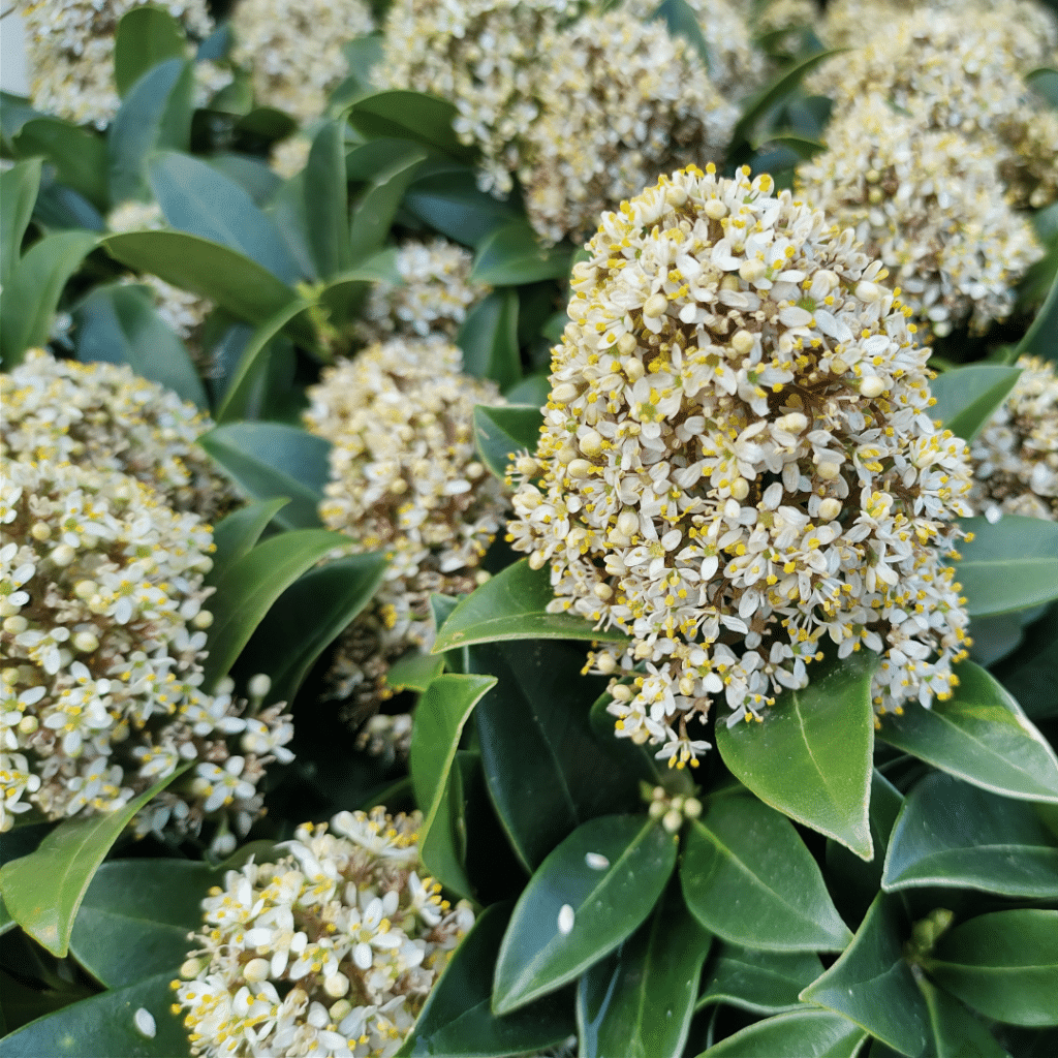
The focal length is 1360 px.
The span of the green leaf near (814, 752) from edge to edge is 2.8 centimeters.
In reality, the flower head cone shape near (742, 464) is 7.9 centimeters wide.
